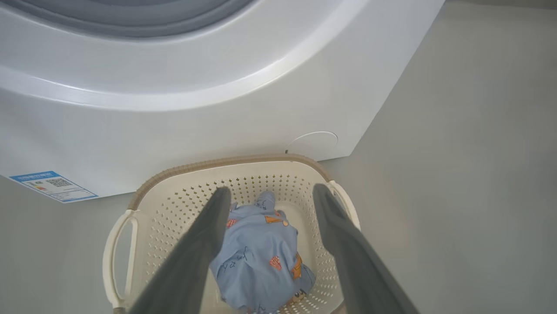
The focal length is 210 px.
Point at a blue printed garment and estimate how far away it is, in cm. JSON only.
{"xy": [266, 280], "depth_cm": 25.9}
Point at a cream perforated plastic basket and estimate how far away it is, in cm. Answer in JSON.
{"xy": [167, 204], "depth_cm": 31.8}
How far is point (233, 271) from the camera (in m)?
0.255
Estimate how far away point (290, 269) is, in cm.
26.6
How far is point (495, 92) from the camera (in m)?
0.659
